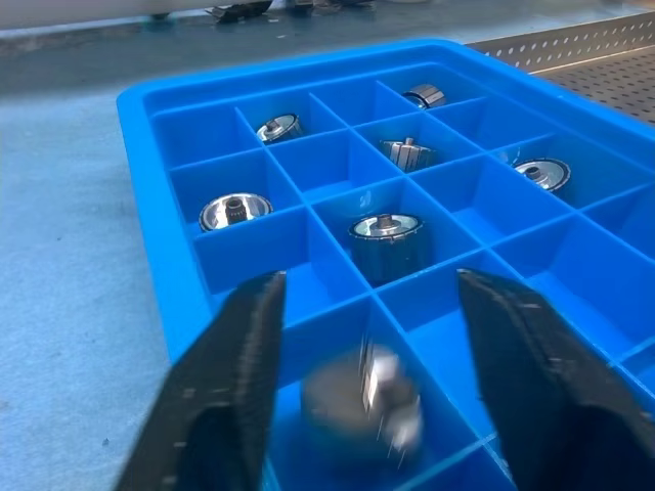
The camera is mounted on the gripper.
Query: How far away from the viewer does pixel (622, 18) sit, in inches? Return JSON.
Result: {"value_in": 16.8}
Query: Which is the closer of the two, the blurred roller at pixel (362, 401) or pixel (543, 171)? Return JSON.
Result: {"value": "blurred roller at pixel (362, 401)"}
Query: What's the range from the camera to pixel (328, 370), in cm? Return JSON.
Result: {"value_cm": 12.1}
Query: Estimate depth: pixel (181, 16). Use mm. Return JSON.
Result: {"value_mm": 558}
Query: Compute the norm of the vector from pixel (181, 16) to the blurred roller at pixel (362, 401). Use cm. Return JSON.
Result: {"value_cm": 62.0}
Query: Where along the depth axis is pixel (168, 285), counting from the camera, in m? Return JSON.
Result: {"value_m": 0.124}
